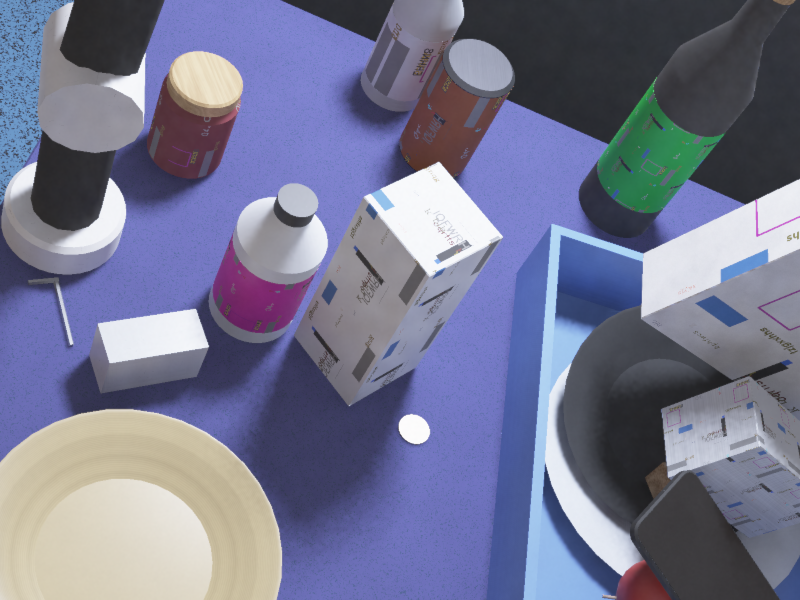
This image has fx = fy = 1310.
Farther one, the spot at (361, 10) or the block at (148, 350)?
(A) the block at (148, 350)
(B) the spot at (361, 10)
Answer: (B) the spot at (361, 10)
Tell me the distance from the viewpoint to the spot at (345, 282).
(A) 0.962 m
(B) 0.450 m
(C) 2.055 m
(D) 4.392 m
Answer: (A) 0.962 m
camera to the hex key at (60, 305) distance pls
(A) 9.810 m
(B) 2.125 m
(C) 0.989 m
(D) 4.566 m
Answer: (C) 0.989 m
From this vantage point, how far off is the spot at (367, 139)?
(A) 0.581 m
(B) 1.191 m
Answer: (B) 1.191 m
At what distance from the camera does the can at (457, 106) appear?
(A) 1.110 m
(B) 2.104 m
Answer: (A) 1.110 m
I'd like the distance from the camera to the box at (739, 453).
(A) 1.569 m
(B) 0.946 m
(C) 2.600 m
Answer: (B) 0.946 m
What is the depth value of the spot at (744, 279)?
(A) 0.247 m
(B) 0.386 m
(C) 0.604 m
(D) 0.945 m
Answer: (D) 0.945 m
